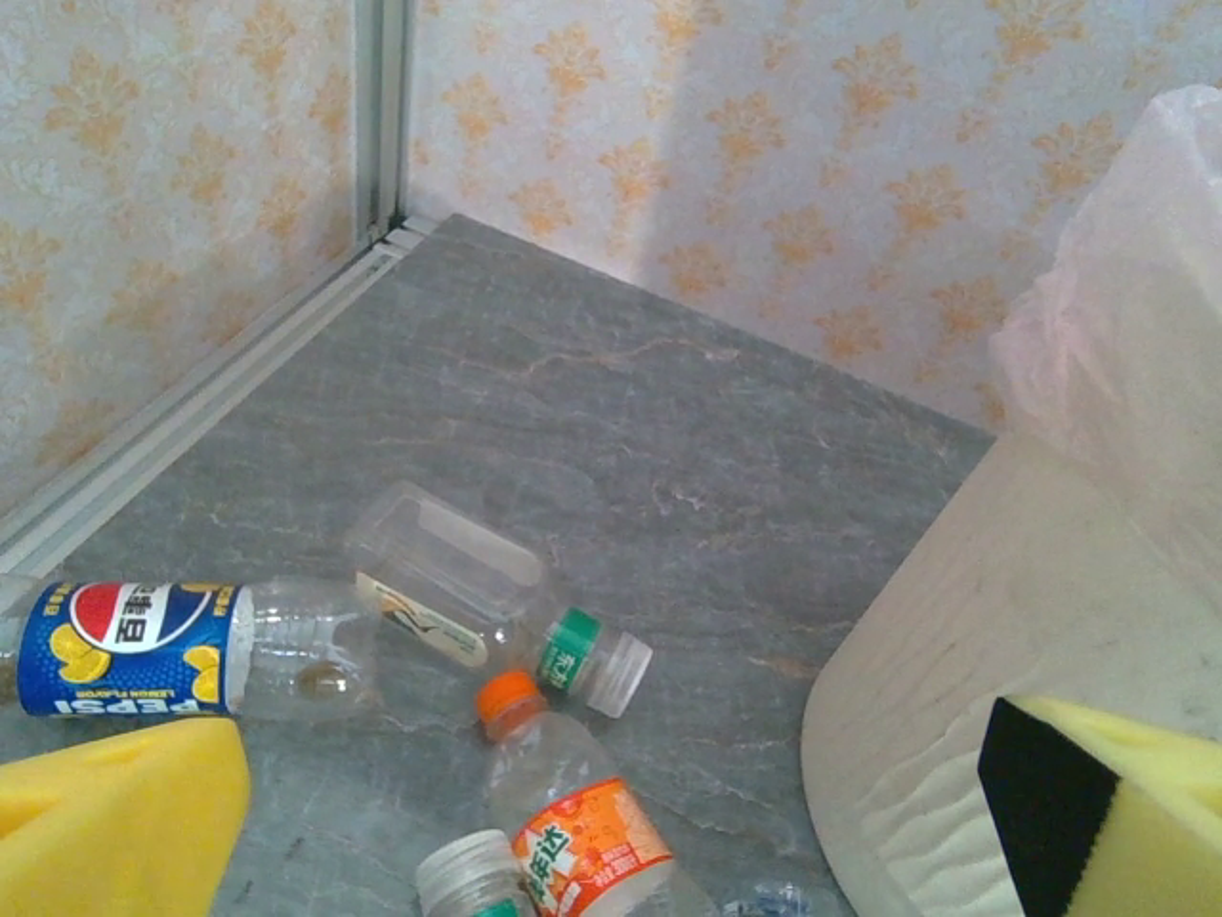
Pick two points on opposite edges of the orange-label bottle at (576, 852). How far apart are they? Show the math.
True size ≈ 5.4 cm
Edges: (527, 882), (642, 813)
Apparent size = √((642 - 527)² + (882 - 813)²) = 134 px
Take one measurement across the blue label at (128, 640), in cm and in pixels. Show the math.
True size ≈ 5.4 cm
Edges: (128, 583), (128, 713)
Apparent size = 713 - 583 = 130 px
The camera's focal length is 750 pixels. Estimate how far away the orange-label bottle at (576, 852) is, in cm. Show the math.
Depth = focal length × true size / apparent size = 750 × 5.4 / 134 = 30.2 cm
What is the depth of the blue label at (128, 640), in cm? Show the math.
Depth = focal length × true size / apparent size = 750 × 5.4 / 130 = 31.2 cm
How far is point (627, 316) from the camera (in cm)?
63.8
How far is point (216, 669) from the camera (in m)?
0.32
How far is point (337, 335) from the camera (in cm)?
54.2
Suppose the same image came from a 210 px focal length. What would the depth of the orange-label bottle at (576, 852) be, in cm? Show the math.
Depth = focal length × true size / apparent size = 210 × 5.4 / 134 = 8.5 cm
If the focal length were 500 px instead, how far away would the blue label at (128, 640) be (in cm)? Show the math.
Depth = focal length × true size / apparent size = 500 × 5.4 / 130 = 20.8 cm
